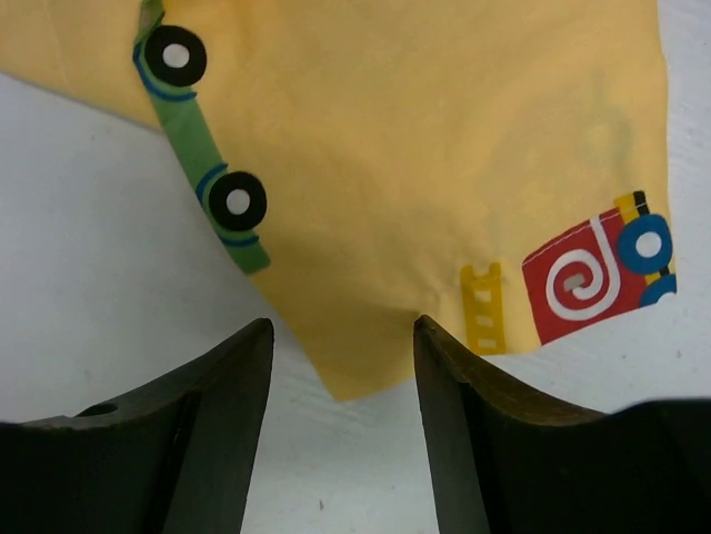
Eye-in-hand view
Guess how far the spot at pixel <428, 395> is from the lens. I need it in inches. 4.9 inches
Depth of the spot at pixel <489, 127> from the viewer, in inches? 5.7 inches
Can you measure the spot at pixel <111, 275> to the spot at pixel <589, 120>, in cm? 17.4 centimeters
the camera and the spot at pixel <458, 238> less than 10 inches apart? Yes
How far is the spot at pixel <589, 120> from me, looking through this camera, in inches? 5.7 inches
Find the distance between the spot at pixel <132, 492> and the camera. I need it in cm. 6.0 centimeters
